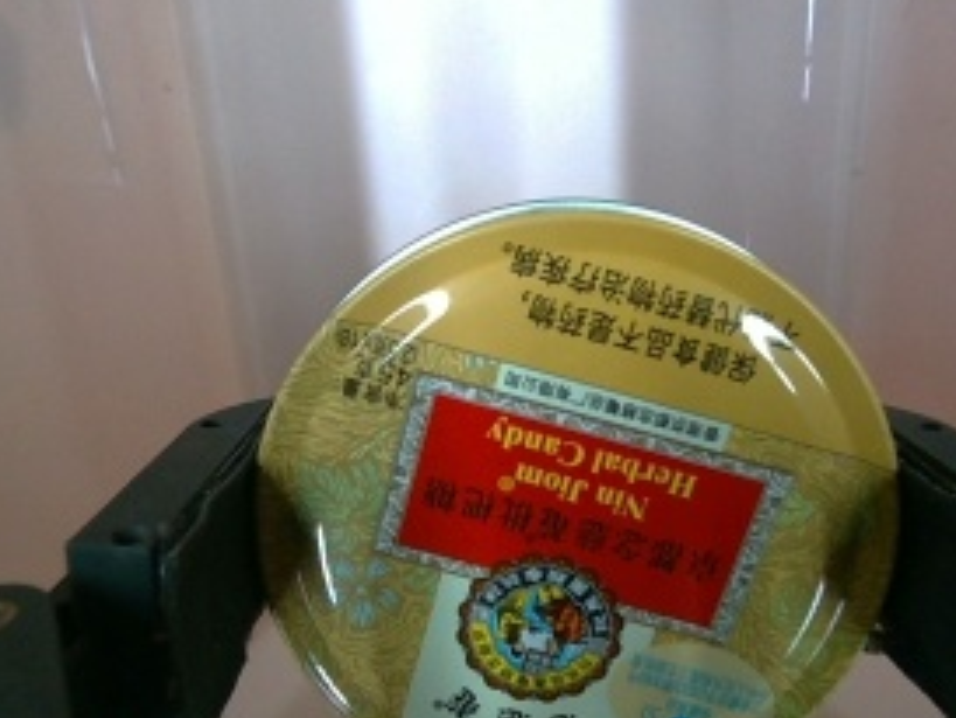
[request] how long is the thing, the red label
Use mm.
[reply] approx. 31 mm
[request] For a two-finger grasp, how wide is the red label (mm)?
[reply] approx. 12 mm
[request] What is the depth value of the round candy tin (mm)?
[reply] approx. 70 mm
